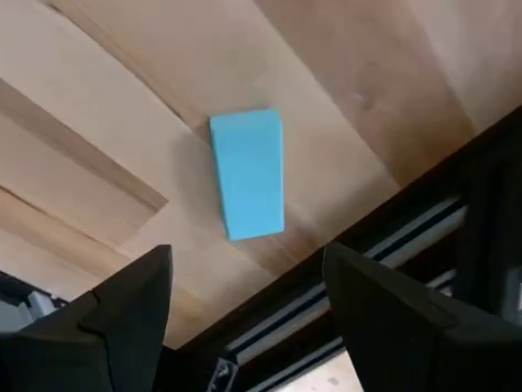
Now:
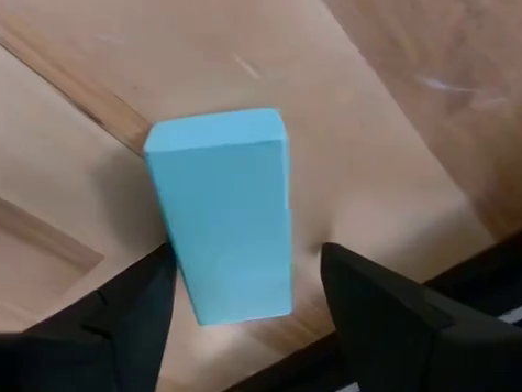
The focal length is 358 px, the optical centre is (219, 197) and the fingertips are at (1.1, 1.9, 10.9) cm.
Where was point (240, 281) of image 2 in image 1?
[254, 207]
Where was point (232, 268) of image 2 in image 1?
[250, 198]
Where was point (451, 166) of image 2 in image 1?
[369, 143]
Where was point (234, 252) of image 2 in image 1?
[252, 188]
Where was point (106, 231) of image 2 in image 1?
[172, 183]
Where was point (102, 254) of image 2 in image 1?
[168, 199]
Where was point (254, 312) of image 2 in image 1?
[262, 230]
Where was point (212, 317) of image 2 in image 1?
[236, 233]
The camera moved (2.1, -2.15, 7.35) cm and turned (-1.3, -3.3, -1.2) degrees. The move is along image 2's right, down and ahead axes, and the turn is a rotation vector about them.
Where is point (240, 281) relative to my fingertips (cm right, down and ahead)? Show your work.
Match in image 1: (254, 207)
Lens distortion: small
With the camera's turn undone = (254, 207) rotated by (1.3, 3.3, 1.2) degrees = (275, 200)
Disparity in y = 200 − 281 = -81 px
Pixels from centre = 200 − 197 = 3 px
Depth = (focal length × move down − pixels from centre × move ahead) ÷ disparity = (358 × (-2.15) − 3 × 7.35) ÷ (-81) = (-769.7 − 22.05) ÷ (-81) = -791.75 ÷ (-81) = 9.8 cm
Right of the camera = (x − centre x) × depth ÷ focal length = (240 − 219) × 9.8 ÷ 358 = 0.6 cm
Down from the camera = (y − centre y) × depth ÷ focal length = (281 − 197) × 9.8 ÷ 358 = 2.3 cm
From the fingertips = (right, down, depth) − fingertips = (0.6, 2.3, 9.8) − (1.1, 1.9, 10.9) = (-0.5, 0.4, -1.1) cm
Between the fingers? yes
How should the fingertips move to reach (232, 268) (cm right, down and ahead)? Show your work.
Match in image 1: (250, 198)
Lens distortion: small
With the camera's turn undone = (250, 198) rotated by (1.3, 3.3, 1.2) degrees = (271, 191)
Disparity in y = 191 − 268 = -77 px
Pixels from centre = 191 − 197 = -6 px
Depth = (focal length × move down − pixels from centre × move ahead) ÷ disparity = (358 × (-2.15) − (-6) × 7.35) ÷ (-77) = (-769.7 − (-44.1)) ÷ (-77) = -725.6 ÷ (-77) = 9.4 cm
Right of the camera = (x − centre x) × depth ÷ focal length = (232 − 219) × 9.4 ÷ 358 = 0.3 cm
Down from the camera = (y − centre y) × depth ÷ focal length = (268 − 197) × 9.4 ÷ 358 = 1.9 cm
From the fingertips = (right, down, depth) − fingertips = (0.3, 1.9, 9.4) − (1.1, 1.9, 10.9) = (-0.8, 0.0, -1.5) cm
Between the fingers? yes
